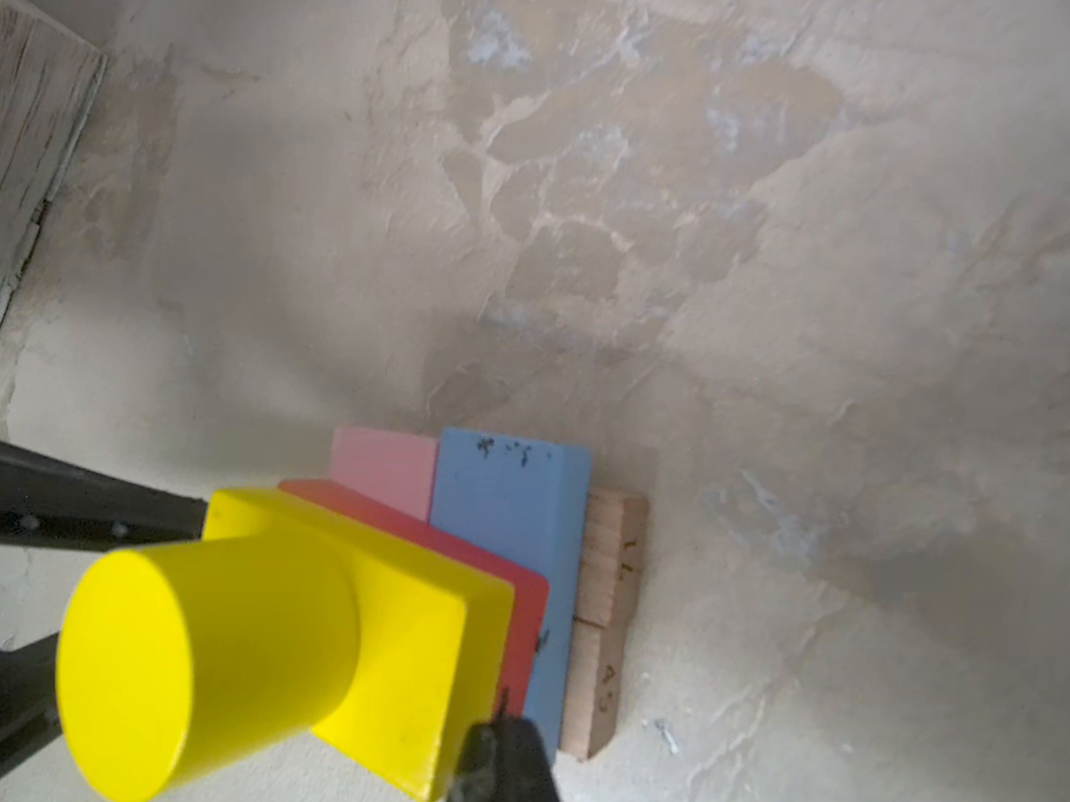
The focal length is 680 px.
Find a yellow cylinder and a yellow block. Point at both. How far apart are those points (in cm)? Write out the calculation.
Yellow cylinder: pixel (204, 661), depth ≈ 8.4 cm
Yellow block: pixel (433, 610), depth ≈ 10.3 cm
Offset across the image ≈ 2.6 cm
Depth offset = 10.3 - 8.4 = 1.9 cm
Straight-line distance = √(offset across the image² + depth offset²) = √(2.6² + 1.9²) = 3.2 cm
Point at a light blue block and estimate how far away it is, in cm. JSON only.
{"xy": [507, 497], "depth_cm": 13.3}
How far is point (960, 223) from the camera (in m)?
0.125
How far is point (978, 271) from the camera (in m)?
0.123
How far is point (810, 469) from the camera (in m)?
0.133
